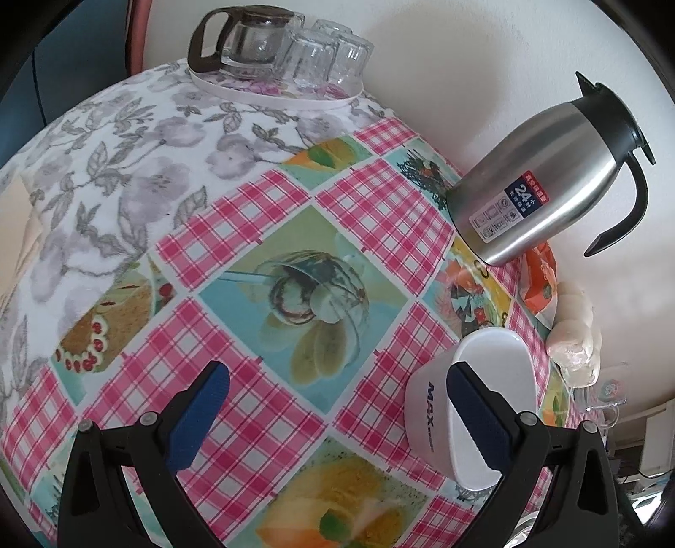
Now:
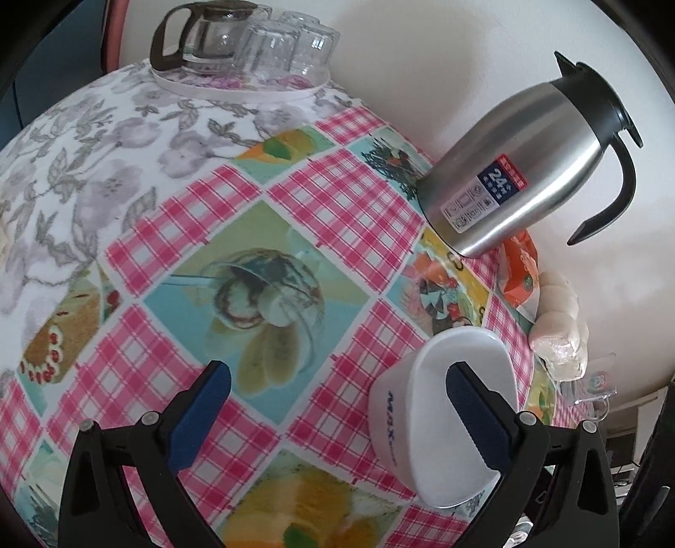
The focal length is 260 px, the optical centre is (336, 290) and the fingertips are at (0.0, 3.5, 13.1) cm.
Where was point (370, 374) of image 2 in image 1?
[407, 370]
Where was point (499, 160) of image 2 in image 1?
[524, 176]
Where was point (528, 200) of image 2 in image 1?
[549, 213]
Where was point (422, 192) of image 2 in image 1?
[451, 203]
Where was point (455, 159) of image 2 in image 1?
[483, 174]
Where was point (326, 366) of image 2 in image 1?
[370, 361]
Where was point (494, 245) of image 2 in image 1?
[517, 255]
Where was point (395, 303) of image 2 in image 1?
[430, 306]
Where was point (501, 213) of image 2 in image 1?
[524, 225]
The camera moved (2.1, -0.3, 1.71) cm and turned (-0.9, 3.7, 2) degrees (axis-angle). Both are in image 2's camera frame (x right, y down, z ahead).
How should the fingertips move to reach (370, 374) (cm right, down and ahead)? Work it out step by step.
Match in image 1: (407, 370)
Lens distortion: too large to triangulate
Estimated depth ~ 17.9 cm
Right of the camera ~ 2.4 cm
Down from the camera ~ 6.1 cm
Offset = (right, down, depth) - fingertips = (2.4, 6.1, 17.9) - (0.0, 3.5, 13.1) = (2.4, 2.6, 4.8) cm
Between the fingers? no
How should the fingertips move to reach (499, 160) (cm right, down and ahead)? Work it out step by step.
Match in image 1: (524, 176)
Lens distortion: too large to triangulate
Estimated depth ~ 18.2 cm
Right of the camera ~ 15.1 cm
Down from the camera ~ -11.9 cm
Offset = (right, down, depth) - fingertips = (15.1, -11.9, 18.2) - (0.0, 3.5, 13.1) = (15.1, -15.4, 5.1) cm
Between the fingers? no
